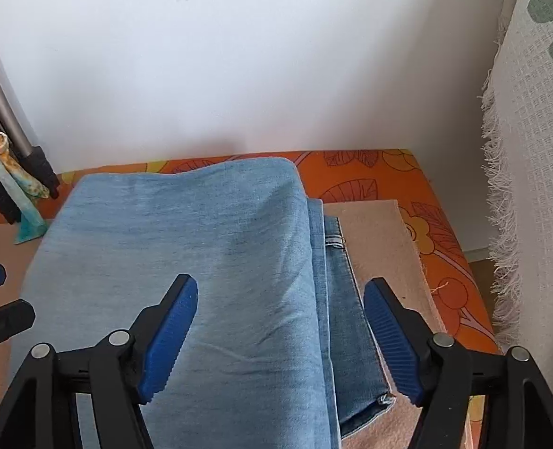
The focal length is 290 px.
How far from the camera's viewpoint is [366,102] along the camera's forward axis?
0.920 feet

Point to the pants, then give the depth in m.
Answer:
(181, 238), 0.206 m

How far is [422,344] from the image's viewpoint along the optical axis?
0.238ft

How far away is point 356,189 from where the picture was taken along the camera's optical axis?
0.29 m

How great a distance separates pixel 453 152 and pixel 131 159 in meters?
0.42

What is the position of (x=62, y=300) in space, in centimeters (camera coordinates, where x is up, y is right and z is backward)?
(-5.9, -15.6, -16.6)

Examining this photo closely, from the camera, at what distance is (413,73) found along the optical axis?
0.25 m

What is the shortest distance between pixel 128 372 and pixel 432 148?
392mm

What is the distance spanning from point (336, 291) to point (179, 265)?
0.11m

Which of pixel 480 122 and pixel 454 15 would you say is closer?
pixel 454 15

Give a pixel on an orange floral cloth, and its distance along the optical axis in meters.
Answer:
[370, 171], 0.310 meters

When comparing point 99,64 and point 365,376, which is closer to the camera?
point 365,376

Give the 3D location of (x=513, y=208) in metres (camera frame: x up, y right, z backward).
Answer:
(0.009, 0.201, -0.186)

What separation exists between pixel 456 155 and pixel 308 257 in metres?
0.31

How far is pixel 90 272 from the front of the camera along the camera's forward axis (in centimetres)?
18.5

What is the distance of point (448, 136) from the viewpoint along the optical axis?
320 millimetres

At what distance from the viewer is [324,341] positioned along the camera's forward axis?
15.0 cm

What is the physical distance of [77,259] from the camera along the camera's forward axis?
18.9cm

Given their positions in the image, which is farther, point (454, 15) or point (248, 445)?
point (454, 15)
